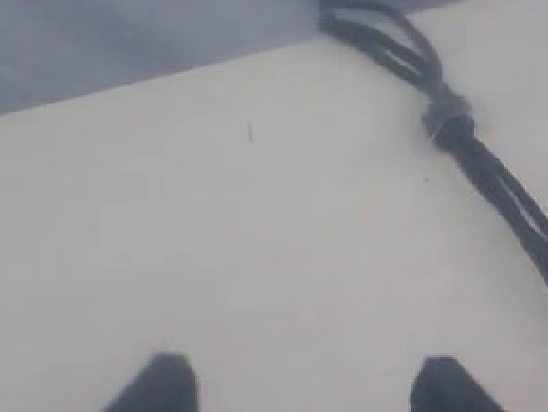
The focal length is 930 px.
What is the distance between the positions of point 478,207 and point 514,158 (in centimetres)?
4.9

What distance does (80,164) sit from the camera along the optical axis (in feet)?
1.980

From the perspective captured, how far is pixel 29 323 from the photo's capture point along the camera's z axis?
20.19 inches

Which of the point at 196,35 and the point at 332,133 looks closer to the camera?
the point at 332,133

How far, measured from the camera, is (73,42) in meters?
0.917

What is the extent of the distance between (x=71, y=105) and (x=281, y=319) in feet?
0.808

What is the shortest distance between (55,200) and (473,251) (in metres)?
0.256

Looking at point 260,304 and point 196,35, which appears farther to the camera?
point 196,35

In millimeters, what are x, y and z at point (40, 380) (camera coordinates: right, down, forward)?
(-119, 89, 485)

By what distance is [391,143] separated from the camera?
0.590 m

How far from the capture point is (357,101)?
0.622 metres

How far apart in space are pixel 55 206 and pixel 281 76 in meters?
0.180

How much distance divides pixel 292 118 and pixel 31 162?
0.563 feet

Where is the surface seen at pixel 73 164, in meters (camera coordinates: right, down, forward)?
(-0.129, -0.027, 0.604)

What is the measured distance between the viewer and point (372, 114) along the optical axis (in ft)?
2.006

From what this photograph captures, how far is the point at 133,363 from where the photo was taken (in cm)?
48.8

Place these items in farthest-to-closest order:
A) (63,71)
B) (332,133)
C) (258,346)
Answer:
1. (63,71)
2. (332,133)
3. (258,346)

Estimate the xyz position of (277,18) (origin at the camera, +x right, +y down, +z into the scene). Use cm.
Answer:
(0.4, -19.2, 95.2)

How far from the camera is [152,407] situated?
0.329ft

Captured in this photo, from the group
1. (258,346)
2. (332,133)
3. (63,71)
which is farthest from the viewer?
(63,71)

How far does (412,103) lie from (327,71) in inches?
2.73

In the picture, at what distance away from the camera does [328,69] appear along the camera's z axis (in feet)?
2.133

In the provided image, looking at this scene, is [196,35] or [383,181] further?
[196,35]
